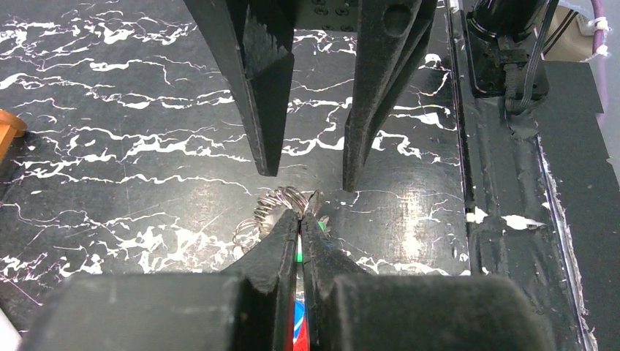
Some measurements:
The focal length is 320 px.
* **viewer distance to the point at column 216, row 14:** 108 mm
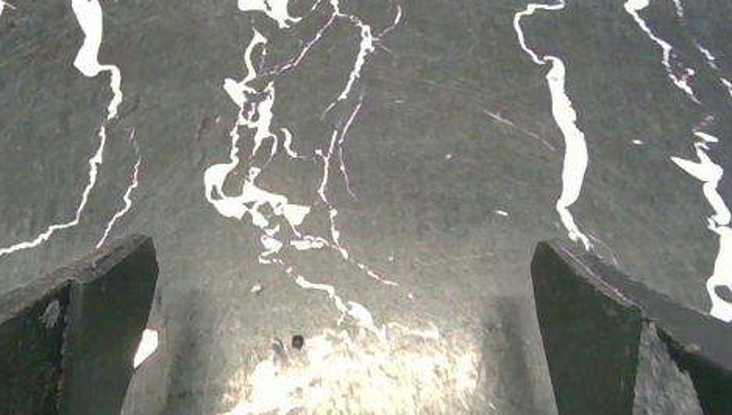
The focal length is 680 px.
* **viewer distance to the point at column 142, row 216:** 188 mm
